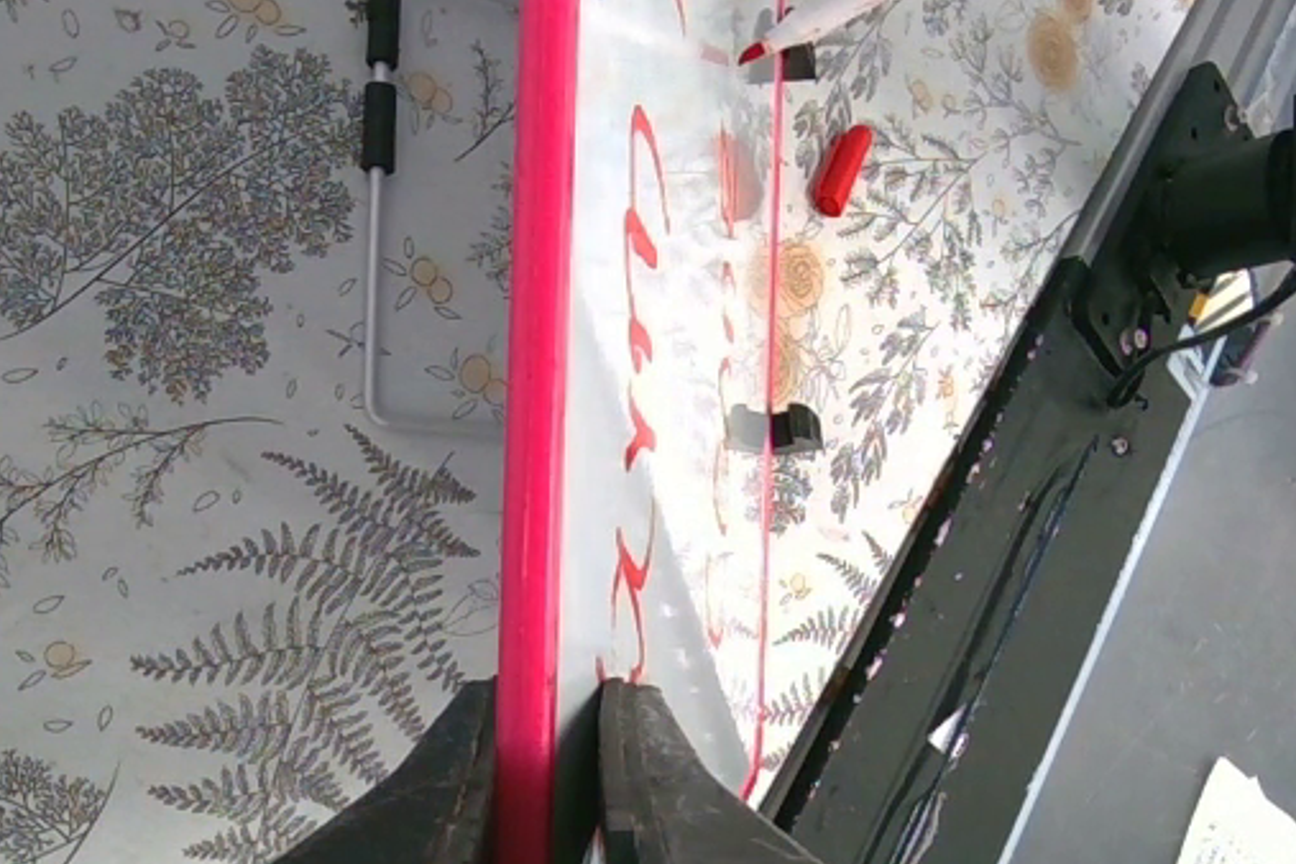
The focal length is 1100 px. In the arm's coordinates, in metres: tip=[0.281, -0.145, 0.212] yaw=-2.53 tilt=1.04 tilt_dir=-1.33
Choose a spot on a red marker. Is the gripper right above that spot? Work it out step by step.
Red marker: pixel (849, 149)
Where the gripper would land: (214, 668)
Offset right in the image ≈ 0.248 m
Offset up in the image ≈ 0.213 m
Image right, in the arm's axes = (cos(yaw), sin(yaw)) = (cos(-2.53), sin(-2.53)) = (-0.819, -0.574)
Image up, in the arm's axes = (-sin(yaw), cos(yaw)) = (0.574, -0.819)
Move = offset right * image right + offset up * image up = 0.248 * (-0.819, -0.574) + 0.213 * (0.574, -0.819) = (-0.081, -0.317) m
Goal = tip + move = (0.281, -0.145) + (-0.081, -0.317) = (0.200, -0.462) m
Length of the move = sqrt((-0.081)^2 + (-0.317)^2) = 0.327 m
Lined up (within 0.02 m)? 0.327 >= 0.02, so no
